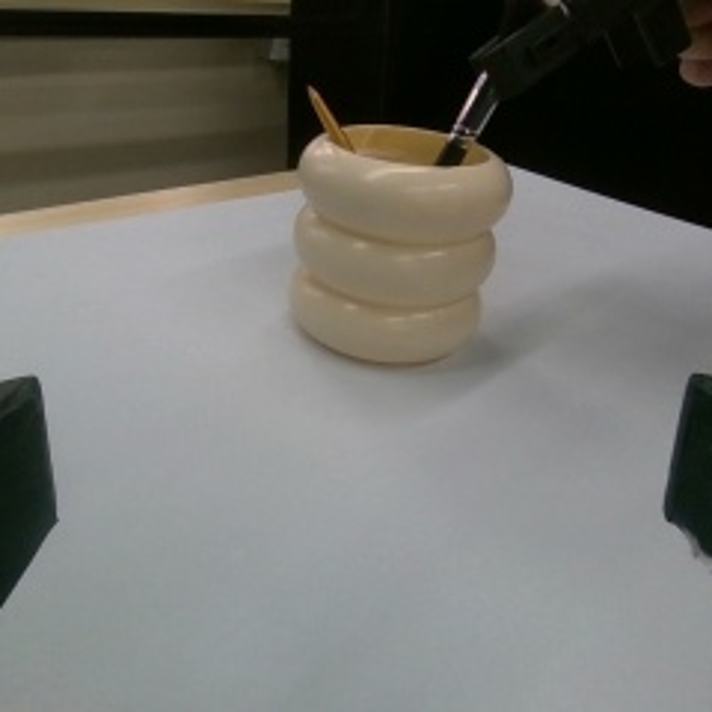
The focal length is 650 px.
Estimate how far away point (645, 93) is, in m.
1.021
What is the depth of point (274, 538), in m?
0.222
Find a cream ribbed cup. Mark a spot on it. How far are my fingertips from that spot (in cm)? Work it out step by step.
Where the fingertips would meet: at (348, 399), depth ≈ 11.4 cm
Cream ribbed cup: at (396, 221), depth ≈ 28.0 cm
Ahead = object depth - fingertip depth = 28.0 - 11.4 = 16.6 cm
Right of the fingertips ≈ 3.5 cm
Down from the fingertips ≈ -6.7 cm
Straight-line distance = √(ahead² + right² + down²) = √(16.6² + 3.5² + (-6.7)²) = 18.2 cm
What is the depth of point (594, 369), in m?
0.337
